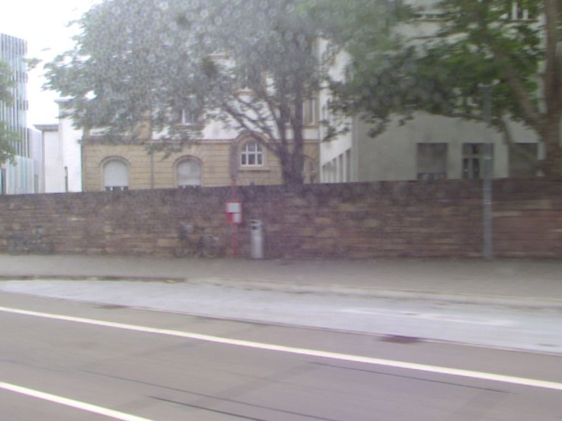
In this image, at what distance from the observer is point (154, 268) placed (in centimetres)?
1726

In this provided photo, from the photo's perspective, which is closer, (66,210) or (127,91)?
(127,91)

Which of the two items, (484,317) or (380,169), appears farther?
(380,169)

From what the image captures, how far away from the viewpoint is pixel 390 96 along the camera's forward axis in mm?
17664

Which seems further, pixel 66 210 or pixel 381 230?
pixel 66 210

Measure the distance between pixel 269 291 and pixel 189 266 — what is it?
473 cm

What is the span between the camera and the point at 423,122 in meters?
26.6

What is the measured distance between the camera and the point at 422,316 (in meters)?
10.2

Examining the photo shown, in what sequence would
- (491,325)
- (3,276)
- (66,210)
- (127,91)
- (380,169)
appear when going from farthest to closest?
(380,169) > (66,210) > (127,91) > (3,276) > (491,325)

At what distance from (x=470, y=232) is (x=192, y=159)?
84.4 ft

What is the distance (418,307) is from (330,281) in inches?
107

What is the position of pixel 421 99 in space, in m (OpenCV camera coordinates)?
(4.20, -3.17, 18.54)

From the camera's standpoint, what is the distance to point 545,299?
10569 millimetres

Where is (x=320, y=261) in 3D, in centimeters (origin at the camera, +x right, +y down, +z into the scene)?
(112, 142, 1758)

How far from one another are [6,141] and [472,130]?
26.7 m

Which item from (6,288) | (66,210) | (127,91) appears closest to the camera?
(6,288)

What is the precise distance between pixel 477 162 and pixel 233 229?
15448 millimetres

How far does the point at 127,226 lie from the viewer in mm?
21874

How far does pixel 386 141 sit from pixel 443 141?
2.45 metres

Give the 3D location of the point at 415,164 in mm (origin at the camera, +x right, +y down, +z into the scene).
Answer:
(5756, -1878, 26596)

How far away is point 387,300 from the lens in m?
11.8

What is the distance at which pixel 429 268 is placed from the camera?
611 inches

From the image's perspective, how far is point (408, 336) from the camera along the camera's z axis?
29.1 feet
